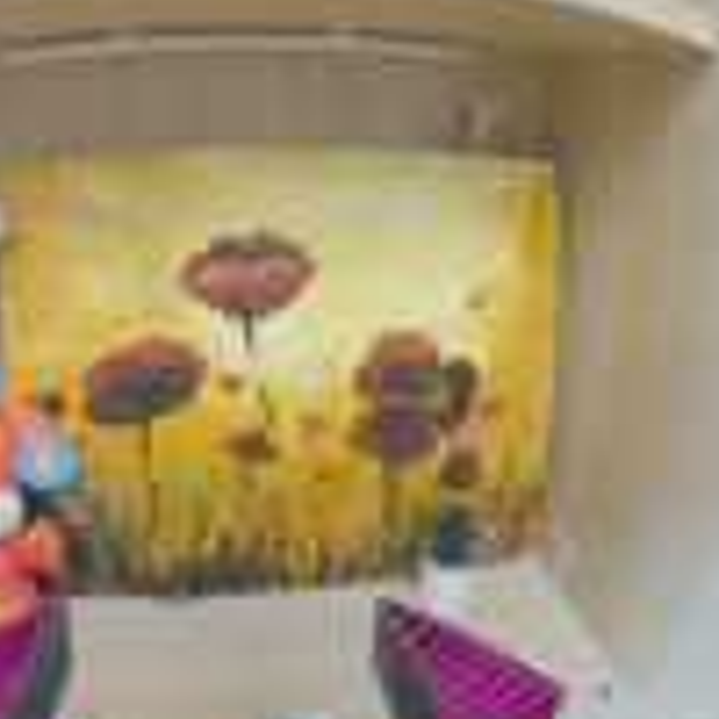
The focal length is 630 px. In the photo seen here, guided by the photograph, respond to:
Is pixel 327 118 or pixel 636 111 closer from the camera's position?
pixel 636 111

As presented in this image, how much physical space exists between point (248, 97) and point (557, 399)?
0.405 meters

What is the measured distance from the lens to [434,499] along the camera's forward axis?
0.586m

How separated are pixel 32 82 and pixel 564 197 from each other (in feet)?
1.625

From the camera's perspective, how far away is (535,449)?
0.605m

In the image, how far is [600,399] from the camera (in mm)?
542

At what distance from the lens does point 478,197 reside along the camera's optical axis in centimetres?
53.9

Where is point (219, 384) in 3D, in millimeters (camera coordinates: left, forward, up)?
(115, 514, -21)

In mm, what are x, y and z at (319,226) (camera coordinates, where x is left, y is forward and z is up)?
(30, 512, 109)

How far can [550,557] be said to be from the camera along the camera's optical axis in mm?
616

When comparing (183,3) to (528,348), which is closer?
(183,3)

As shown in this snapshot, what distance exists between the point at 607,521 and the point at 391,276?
0.963 feet

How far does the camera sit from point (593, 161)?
1.693 feet

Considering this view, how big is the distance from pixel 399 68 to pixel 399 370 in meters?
0.274

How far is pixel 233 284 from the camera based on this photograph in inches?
19.80

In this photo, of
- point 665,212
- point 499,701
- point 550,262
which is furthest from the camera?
point 550,262

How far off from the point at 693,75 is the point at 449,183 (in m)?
0.241

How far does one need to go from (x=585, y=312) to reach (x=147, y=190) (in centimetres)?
39.9

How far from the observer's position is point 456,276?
54.9cm

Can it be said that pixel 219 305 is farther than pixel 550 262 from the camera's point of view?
No

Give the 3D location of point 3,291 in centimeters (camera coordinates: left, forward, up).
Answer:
(28.8, 45.5, 5.8)

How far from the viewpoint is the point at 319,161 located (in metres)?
0.502

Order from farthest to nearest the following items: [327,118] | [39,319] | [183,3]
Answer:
1. [327,118]
2. [39,319]
3. [183,3]
